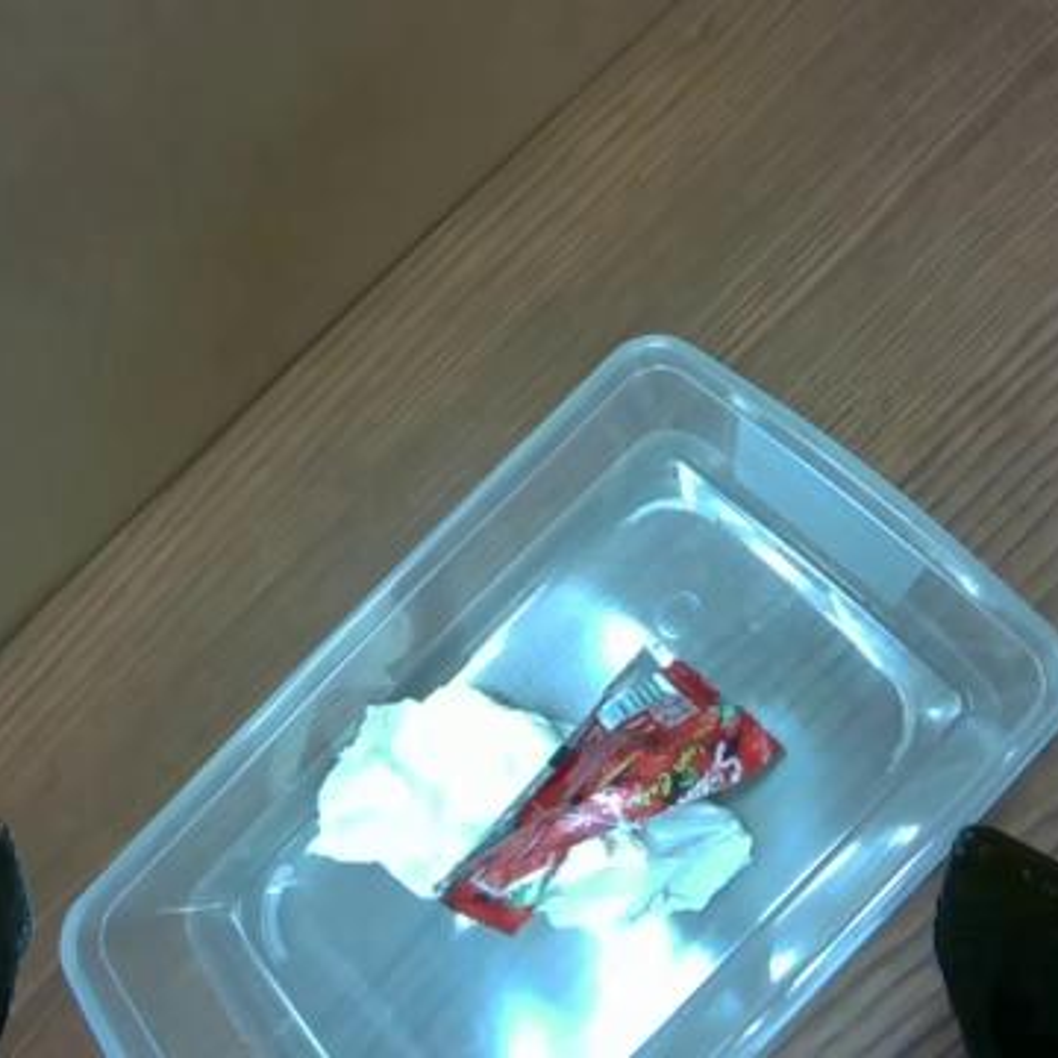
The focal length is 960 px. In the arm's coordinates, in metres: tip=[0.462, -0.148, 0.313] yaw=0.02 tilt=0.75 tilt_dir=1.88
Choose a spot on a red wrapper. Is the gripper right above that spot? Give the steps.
Red wrapper: pixel (665, 747)
Going straight down, the gripper lands at: (673, 823)
Offset right in the image: about 0.000 m
Offset up in the image: about 0.028 m
Image right, in the arm's axes = (cos(yaw), sin(yaw)) = (cos(0.02), sin(0.02)) = (1.000, 0.020)
Image up, in the arm's axes = (-sin(yaw), cos(yaw)) = (-0.020, 1.000)
Move = offset right * image right + offset up * image up = 0.000 * (1.000, 0.020) + 0.028 * (-0.020, 1.000) = (-0.001, 0.028) m
Goal = tip + move = (0.462, -0.148) + (-0.001, 0.028) = (0.461, -0.120) m
Length of the move = sqrt((-0.001)^2 + 0.028^2) = 0.028 m
Lined up (within 0.02 m)? 0.028 >= 0.02, so no
